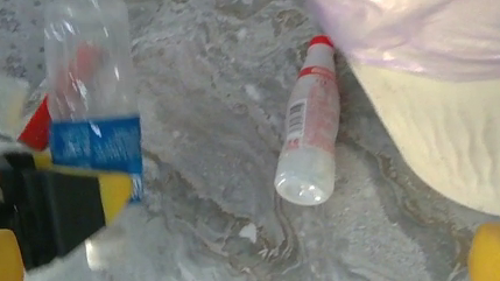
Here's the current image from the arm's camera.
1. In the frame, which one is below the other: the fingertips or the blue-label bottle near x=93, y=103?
The fingertips.
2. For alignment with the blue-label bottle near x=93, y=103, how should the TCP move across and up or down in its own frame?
Left 112 millimetres, down 93 millimetres.
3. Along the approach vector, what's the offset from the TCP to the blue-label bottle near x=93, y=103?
About 235 millimetres.
